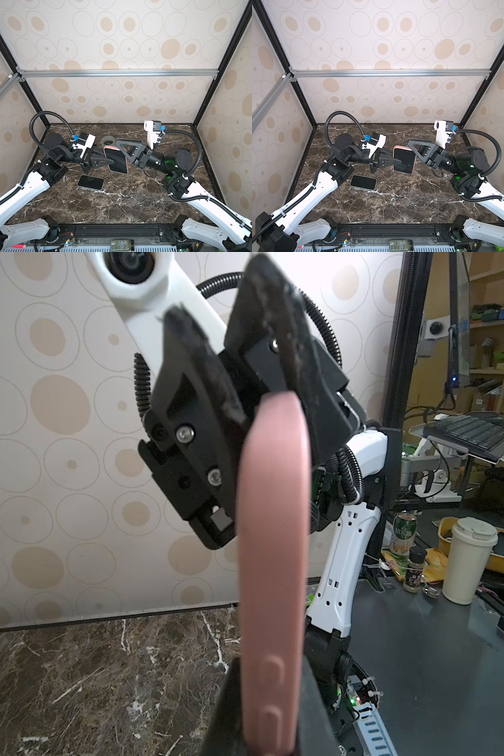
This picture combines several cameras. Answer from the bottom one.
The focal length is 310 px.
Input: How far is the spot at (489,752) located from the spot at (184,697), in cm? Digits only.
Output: 48.6
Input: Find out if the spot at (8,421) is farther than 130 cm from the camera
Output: No
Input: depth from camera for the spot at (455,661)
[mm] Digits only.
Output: 610
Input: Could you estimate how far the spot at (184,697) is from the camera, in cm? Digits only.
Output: 55.2
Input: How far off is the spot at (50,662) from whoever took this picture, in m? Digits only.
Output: 0.617
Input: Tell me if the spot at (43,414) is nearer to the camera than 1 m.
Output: Yes
